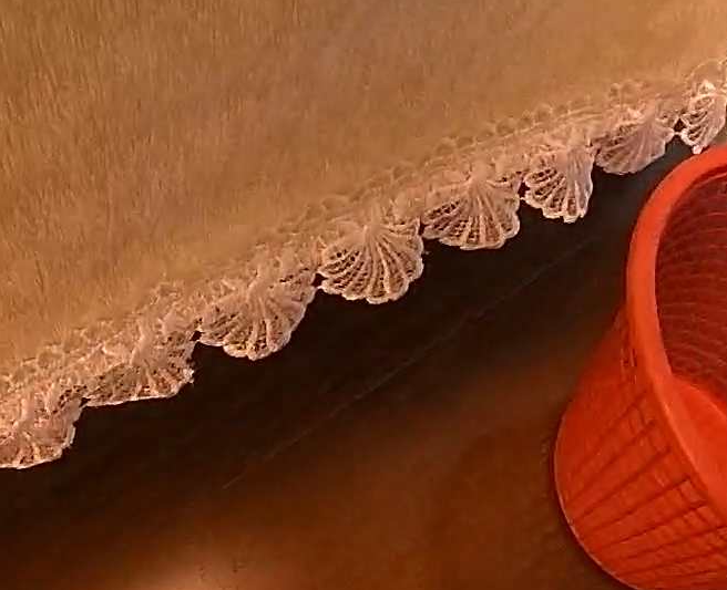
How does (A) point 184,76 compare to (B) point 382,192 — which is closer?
(A) point 184,76

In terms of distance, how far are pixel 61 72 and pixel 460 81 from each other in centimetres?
13.7

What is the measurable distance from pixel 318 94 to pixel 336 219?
0.197ft

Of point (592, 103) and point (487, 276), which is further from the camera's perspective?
point (487, 276)

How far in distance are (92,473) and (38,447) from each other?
9.3cm

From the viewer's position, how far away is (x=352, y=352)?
0.419 meters

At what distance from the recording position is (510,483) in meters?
0.402

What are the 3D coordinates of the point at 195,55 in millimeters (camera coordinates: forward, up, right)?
(194, 60, -40)

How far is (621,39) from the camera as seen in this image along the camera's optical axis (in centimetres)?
30.1

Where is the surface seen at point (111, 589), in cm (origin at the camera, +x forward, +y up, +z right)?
(34.7, -13.2, -11.5)

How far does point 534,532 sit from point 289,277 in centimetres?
19.3

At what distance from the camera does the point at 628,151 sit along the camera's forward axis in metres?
0.379

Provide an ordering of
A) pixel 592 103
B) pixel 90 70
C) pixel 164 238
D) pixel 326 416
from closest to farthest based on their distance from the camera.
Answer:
pixel 90 70 → pixel 164 238 → pixel 592 103 → pixel 326 416

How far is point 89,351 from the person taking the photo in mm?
255

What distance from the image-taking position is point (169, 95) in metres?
0.200

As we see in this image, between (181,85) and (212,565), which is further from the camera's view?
(212,565)

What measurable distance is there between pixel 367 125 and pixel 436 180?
0.049 metres

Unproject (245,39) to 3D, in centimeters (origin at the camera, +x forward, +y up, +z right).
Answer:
(20.1, 6.5, -2.9)

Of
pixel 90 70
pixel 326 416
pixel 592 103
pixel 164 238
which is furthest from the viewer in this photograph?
pixel 326 416

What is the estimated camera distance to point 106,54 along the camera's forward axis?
17.8 centimetres

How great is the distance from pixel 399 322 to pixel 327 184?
0.175 metres

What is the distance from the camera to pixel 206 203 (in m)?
0.239

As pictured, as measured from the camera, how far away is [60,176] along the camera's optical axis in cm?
19.7
